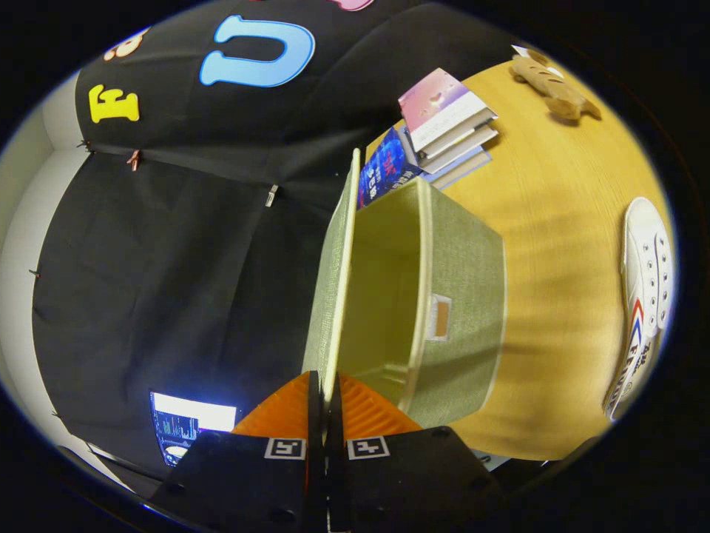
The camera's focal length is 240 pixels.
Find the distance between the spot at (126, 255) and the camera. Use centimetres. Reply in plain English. The spot at (126, 255) appears at a camera distance of 67.4cm.
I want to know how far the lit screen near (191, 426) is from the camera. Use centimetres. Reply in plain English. The picture puts the lit screen near (191, 426) at a depth of 51.1cm.
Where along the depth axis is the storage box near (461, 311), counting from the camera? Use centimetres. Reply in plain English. The storage box near (461, 311) sits 21.1cm from the camera.
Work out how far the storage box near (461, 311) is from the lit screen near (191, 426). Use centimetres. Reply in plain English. A string stretched from the storage box near (461, 311) to the lit screen near (191, 426) would measure 92.4cm.
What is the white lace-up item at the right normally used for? Wearing on a foot
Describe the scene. A gripper with orange fingers is positioned at an open green fabric bin on a wooden surface. Books, a white shoe and a brown object also rest on the surface. Black cloth with colourful letters hangs behind, and a lit screen shows at the lower left.
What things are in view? A green fabric bin, a stack of books, a white shoe, a brown object, a lit screen, colourful letters on a black cloth, and an orange-tipped gripper.
